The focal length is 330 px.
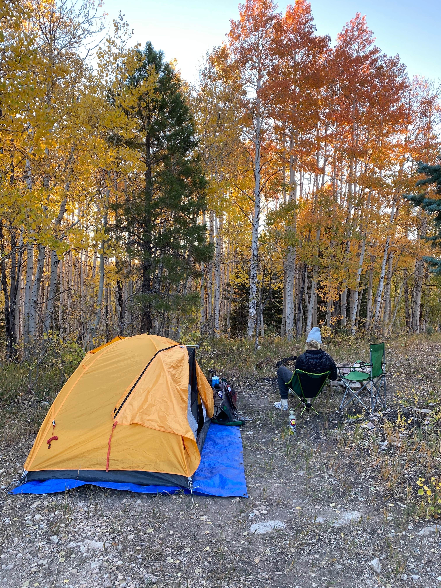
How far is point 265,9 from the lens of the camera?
10.2 meters

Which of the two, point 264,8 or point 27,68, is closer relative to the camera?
point 27,68

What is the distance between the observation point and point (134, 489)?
10.8ft

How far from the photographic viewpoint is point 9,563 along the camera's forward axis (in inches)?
94.0

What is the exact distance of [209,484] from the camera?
344 centimetres

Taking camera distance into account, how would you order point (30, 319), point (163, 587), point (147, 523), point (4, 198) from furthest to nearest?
1. point (30, 319)
2. point (4, 198)
3. point (147, 523)
4. point (163, 587)

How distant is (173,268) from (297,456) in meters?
4.98

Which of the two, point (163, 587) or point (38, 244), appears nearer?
point (163, 587)

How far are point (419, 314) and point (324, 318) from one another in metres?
5.66

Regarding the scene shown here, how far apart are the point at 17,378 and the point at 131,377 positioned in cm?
309

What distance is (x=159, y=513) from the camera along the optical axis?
299cm

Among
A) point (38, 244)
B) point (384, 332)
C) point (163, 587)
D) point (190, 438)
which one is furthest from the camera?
point (384, 332)

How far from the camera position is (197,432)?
14.5 ft

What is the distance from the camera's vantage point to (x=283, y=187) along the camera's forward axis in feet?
33.7

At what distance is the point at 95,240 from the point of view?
6.80 meters

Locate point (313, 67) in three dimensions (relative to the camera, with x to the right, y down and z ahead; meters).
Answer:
(2.96, -7.19, 10.59)

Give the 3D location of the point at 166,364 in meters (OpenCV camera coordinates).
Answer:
(-0.64, 0.83, 3.93)

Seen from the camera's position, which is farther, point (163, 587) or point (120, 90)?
point (120, 90)

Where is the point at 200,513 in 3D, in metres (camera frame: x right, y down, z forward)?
(-0.18, 2.00, 3.04)

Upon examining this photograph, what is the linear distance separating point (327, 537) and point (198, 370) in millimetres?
2594

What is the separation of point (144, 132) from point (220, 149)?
364 centimetres

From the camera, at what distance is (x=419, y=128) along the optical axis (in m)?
12.3

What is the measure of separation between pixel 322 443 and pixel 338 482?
2.78 ft
